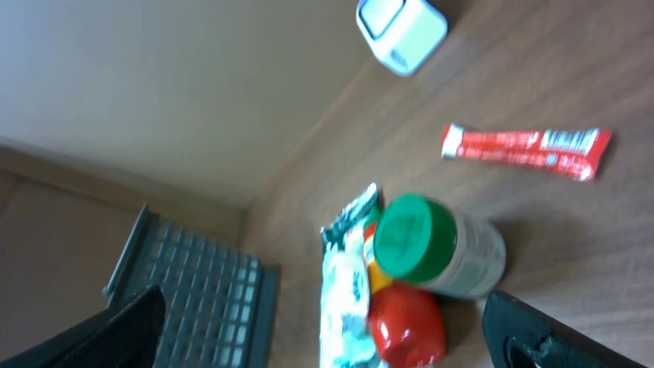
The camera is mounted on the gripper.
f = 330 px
Which is the closer of the red packet and the cylindrical container at 439,248 to the gripper's fingertips?
The cylindrical container
From the wrist camera's view, toward which side should the jar lid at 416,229 be moved to get in line with the gripper?
Left
Is advancing the gripper 20 cm too little to take its fingertips up to the jar lid?
No
In the image, should the jar lid move up or down to reach the red packet?
Up
